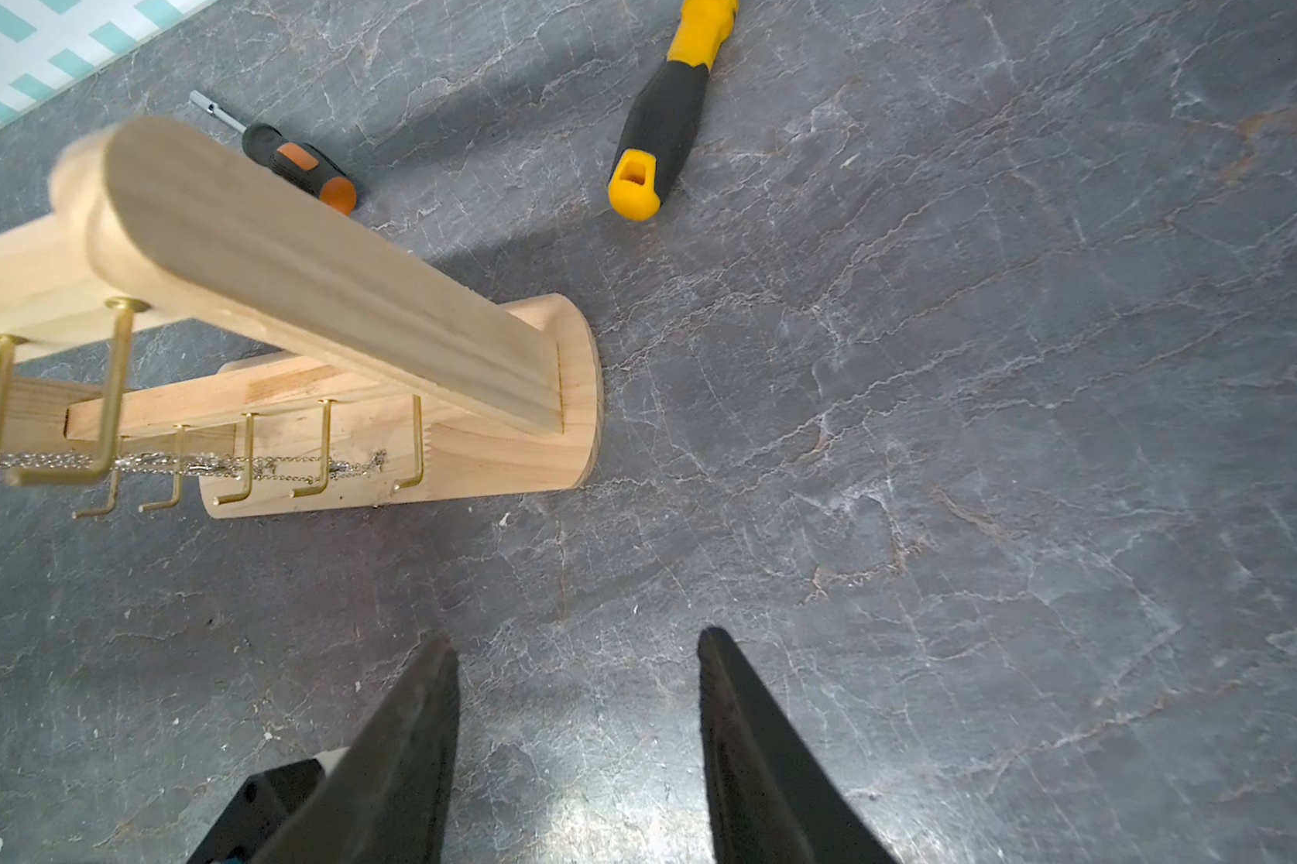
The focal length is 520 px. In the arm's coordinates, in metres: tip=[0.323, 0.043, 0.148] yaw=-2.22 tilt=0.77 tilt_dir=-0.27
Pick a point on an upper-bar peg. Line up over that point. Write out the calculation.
Upper-bar peg: pixel (124, 336)
Where the gripper would land: (688, 589)
Offset right in the picture ≈ -0.082 m
Offset up in the picture ≈ 0.060 m
Picture right, in the arm's axes = (cos(yaw), sin(yaw)) = (cos(-2.22), sin(-2.22)) = (-0.605, -0.797)
Picture up, in the arm's axes = (-sin(yaw), cos(yaw)) = (0.797, -0.605)
Move = offset right * picture right + offset up * picture up = -0.082 * (-0.605, -0.797) + 0.060 * (0.797, -0.605) = (0.097, 0.029) m
Goal = tip + move = (0.323, 0.043) + (0.097, 0.029) = (0.420, 0.072) m
Distance to move = sqrt(0.097^2 + 0.029^2) = 0.101 m
Lined up already (within 0.02 m)? 0.101 >= 0.02, so no
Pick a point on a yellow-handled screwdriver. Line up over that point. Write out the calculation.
Yellow-handled screwdriver: pixel (660, 126)
Where the gripper would land: (688, 589)
Offset right in the picture ≈ 0.003 m
Offset up in the picture ≈ 0.190 m
Picture right, in the arm's axes = (cos(yaw), sin(yaw)) = (cos(-2.22), sin(-2.22)) = (-0.605, -0.797)
Picture up, in the arm's axes = (-sin(yaw), cos(yaw)) = (0.797, -0.605)
Move = offset right * picture right + offset up * picture up = 0.003 * (-0.605, -0.797) + 0.190 * (0.797, -0.605) = (0.150, -0.117) m
Goal = tip + move = (0.323, 0.043) + (0.150, -0.117) = (0.473, -0.074) m
Distance to move = sqrt(0.150^2 + (-0.117)^2) = 0.190 m
Lined up already (within 0.02 m)? 0.190 >= 0.02, so no
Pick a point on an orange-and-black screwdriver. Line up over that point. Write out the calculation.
Orange-and-black screwdriver: pixel (289, 159)
Where the gripper would land: (688, 589)
Offset right in the picture ≈ -0.219 m
Offset up in the picture ≈ 0.222 m
Picture right, in the arm's axes = (cos(yaw), sin(yaw)) = (cos(-2.22), sin(-2.22)) = (-0.605, -0.797)
Picture up, in the arm's axes = (-sin(yaw), cos(yaw)) = (0.797, -0.605)
Move = offset right * picture right + offset up * picture up = -0.219 * (-0.605, -0.797) + 0.222 * (0.797, -0.605) = (0.309, 0.040) m
Goal = tip + move = (0.323, 0.043) + (0.309, 0.040) = (0.632, 0.083) m
Distance to move = sqrt(0.309^2 + 0.040^2) = 0.312 m
Lined up already (within 0.02 m)? 0.312 >= 0.02, so no
